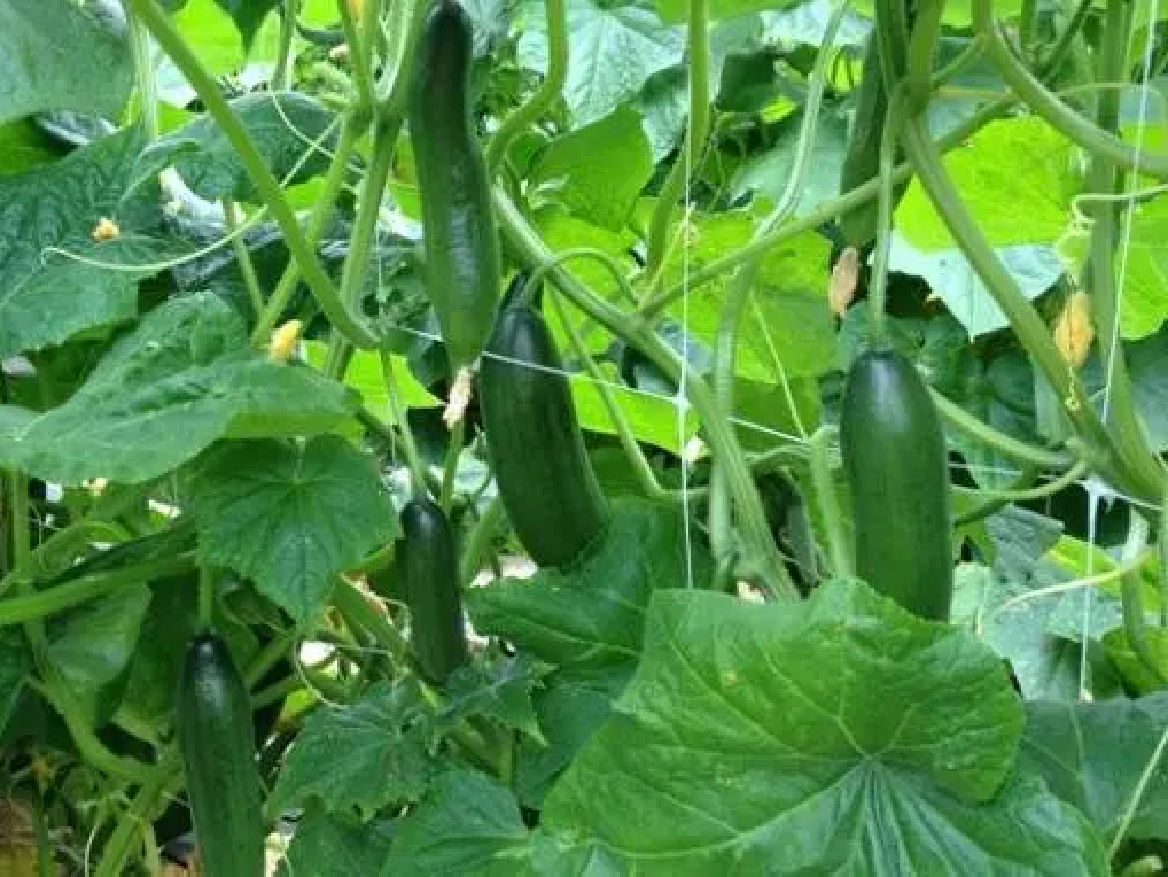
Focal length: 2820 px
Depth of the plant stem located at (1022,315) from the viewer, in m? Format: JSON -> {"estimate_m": 1.447}
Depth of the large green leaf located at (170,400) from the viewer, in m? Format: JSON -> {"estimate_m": 1.440}
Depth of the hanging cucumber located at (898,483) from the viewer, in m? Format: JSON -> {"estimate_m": 1.414}
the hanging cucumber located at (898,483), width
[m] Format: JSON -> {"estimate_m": 0.048}
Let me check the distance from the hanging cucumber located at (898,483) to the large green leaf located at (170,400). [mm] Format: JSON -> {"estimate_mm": 370}
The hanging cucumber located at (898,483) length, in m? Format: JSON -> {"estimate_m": 0.133}
